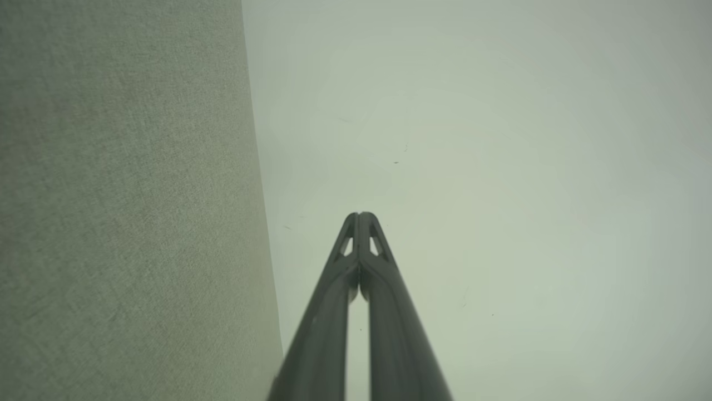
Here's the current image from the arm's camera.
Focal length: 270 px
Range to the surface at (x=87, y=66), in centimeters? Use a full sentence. The camera is separated from the surface at (x=87, y=66) by 12.0cm.
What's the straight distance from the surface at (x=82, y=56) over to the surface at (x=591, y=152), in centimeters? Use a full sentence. From the surface at (x=82, y=56) to the surface at (x=591, y=152) it is 67.0cm.
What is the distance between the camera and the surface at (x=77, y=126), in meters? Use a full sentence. The estimated depth of the surface at (x=77, y=126) from the camera is 0.119m.
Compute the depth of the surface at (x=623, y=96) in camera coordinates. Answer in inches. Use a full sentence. The surface at (x=623, y=96) lies at roughly 16.8in from the camera.
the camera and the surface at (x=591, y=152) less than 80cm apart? Yes.
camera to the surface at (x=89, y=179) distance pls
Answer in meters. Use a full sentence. In this image, the depth of the surface at (x=89, y=179) is roughly 0.126m.
